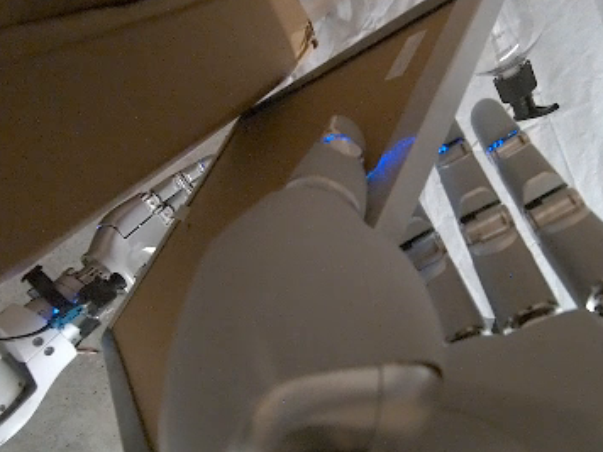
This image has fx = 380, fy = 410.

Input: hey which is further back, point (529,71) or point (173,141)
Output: point (529,71)
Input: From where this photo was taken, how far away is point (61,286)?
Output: ~0.44 m
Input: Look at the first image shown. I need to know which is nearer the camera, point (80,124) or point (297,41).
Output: point (80,124)
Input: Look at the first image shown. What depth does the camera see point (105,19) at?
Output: ~0.19 m
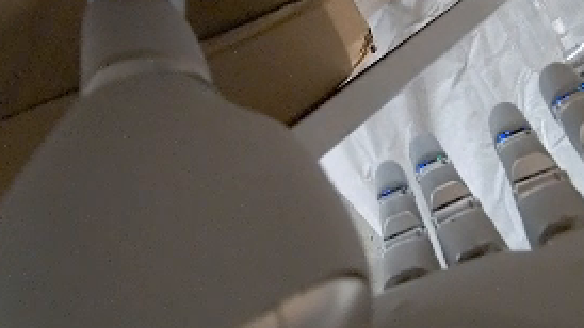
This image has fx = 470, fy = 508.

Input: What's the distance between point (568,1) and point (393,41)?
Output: ~0.33 m
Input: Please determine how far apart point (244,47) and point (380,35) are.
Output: ~0.67 m
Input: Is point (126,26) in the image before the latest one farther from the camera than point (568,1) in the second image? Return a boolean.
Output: false
